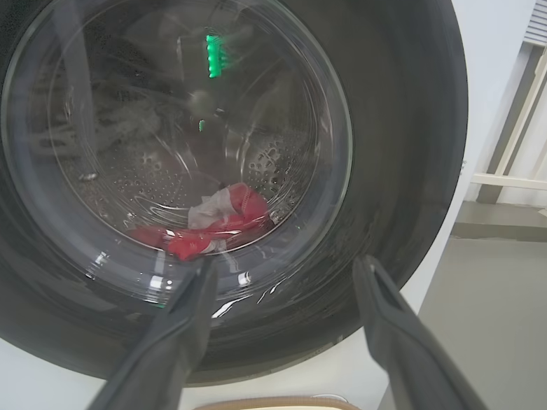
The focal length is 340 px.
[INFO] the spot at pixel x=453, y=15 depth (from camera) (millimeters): 263
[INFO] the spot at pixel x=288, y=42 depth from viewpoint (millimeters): 305
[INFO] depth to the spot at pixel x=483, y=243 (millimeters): 1417
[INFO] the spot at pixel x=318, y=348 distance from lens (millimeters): 397
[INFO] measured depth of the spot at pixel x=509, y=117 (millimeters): 1361
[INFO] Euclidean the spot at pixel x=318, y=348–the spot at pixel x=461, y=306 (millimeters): 797
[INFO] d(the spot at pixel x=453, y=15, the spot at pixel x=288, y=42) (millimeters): 131
